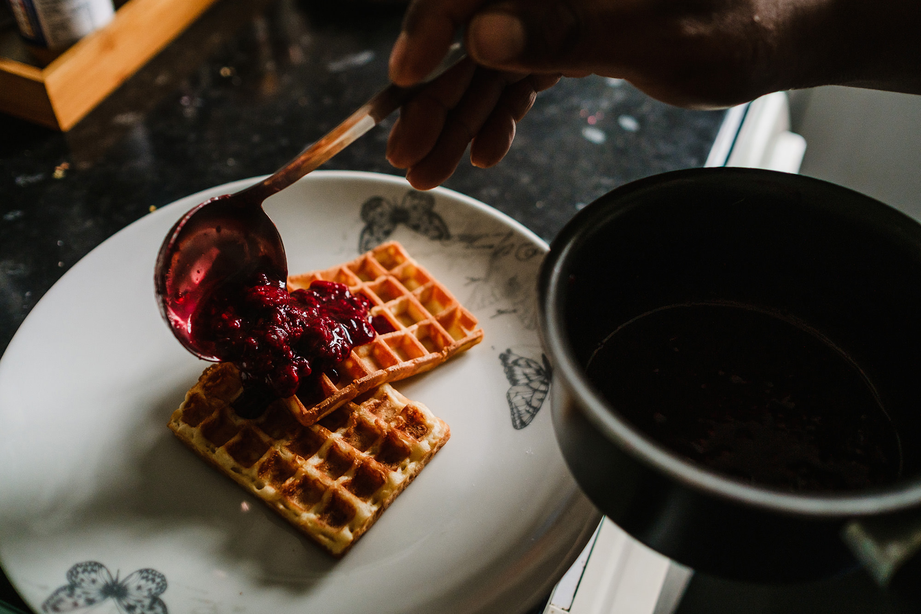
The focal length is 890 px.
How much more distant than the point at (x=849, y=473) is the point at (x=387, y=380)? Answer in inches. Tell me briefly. Looks like 4.6in.
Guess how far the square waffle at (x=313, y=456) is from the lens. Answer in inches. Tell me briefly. I'd estimate 14.5in.
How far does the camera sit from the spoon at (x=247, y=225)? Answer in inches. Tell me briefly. It's 14.8in away.
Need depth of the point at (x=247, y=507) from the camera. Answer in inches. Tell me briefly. Its depth is about 13.9in.
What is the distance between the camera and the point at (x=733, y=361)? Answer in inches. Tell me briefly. It's about 11.8in away.
